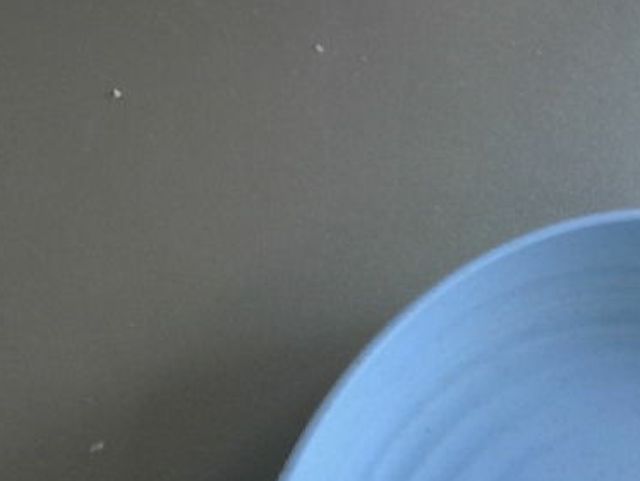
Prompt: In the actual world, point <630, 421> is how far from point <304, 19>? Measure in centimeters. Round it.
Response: That's roughly 13 cm.

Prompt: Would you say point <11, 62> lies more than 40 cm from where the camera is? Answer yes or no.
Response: no

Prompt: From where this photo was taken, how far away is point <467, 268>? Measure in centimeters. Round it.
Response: 17 cm from the camera.

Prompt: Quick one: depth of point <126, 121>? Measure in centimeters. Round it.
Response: Depth: 19 cm.

